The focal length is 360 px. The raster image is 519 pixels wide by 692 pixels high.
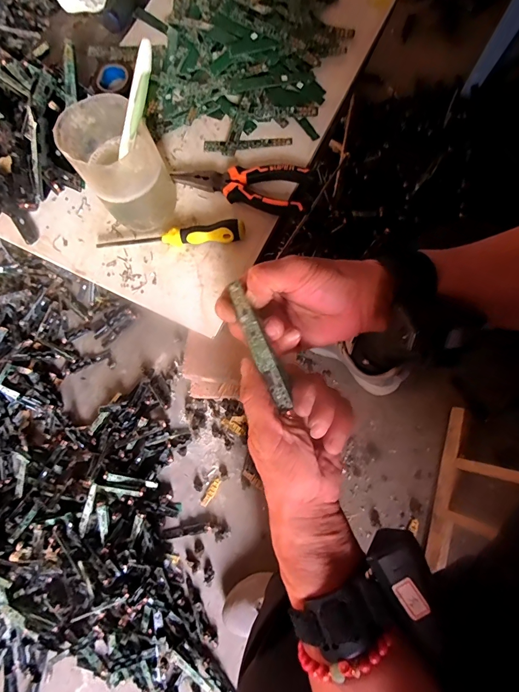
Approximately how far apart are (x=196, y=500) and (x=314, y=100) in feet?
2.276

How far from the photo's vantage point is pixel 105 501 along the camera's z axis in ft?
2.277

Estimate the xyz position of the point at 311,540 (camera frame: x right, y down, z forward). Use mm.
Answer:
(35, 130, 244)

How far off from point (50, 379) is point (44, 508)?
0.864 ft

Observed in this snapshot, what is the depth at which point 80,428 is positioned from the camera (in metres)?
0.764

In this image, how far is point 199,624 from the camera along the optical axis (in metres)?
0.669

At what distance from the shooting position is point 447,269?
0.280 m

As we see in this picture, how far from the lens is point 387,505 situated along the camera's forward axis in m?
0.701

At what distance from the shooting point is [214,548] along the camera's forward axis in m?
0.702

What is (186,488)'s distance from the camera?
0.739 metres

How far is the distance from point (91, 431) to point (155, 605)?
344 mm

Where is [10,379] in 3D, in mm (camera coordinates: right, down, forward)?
(-532, 71, 776)

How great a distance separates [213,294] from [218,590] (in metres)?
0.604

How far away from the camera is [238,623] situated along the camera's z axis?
0.637 m

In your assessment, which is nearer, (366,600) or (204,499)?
(366,600)

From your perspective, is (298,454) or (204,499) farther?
(204,499)

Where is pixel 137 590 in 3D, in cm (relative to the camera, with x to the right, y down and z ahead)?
(-21.6, 43.2, 64.2)

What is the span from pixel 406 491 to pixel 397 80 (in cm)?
95.3

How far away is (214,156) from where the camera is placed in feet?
1.339

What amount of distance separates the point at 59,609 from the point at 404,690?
683 mm

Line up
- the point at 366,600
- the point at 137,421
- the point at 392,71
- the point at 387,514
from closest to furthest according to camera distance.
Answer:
the point at 366,600, the point at 387,514, the point at 137,421, the point at 392,71

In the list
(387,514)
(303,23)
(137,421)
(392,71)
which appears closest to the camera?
(303,23)
